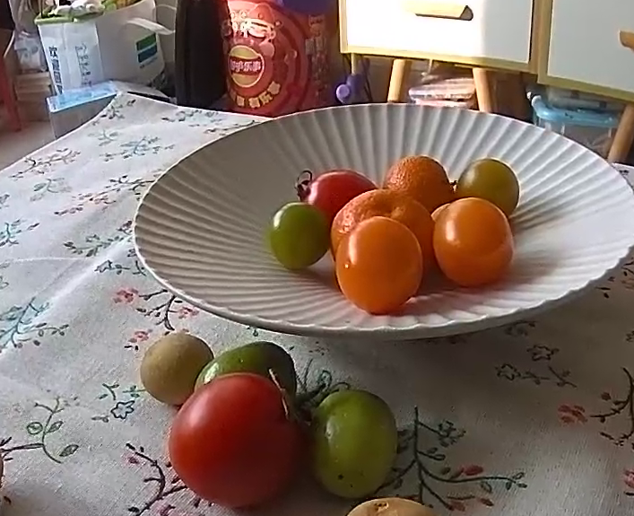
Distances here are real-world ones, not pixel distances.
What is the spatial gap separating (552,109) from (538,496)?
1121 millimetres

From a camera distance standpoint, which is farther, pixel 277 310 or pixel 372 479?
pixel 277 310

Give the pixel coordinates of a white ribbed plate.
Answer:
(589, 222)

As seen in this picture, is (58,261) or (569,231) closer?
(569,231)

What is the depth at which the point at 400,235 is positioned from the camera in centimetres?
23.0

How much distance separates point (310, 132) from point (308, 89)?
3.837ft

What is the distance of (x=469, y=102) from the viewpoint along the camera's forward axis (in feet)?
4.14

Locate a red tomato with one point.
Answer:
(237, 438)

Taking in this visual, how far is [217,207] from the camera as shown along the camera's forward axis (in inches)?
12.18

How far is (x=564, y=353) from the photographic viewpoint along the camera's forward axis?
0.781 ft

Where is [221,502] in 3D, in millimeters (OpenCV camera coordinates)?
(-29, 69, 183)

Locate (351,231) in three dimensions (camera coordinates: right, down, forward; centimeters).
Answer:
(1.2, -0.9, 23.7)

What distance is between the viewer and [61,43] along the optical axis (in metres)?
1.57

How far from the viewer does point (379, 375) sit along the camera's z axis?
236 mm

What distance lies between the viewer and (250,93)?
148.9cm

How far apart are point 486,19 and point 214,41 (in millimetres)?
646

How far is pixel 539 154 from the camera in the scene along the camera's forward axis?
1.049 feet

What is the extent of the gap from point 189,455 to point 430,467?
74mm

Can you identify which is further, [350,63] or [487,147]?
[350,63]
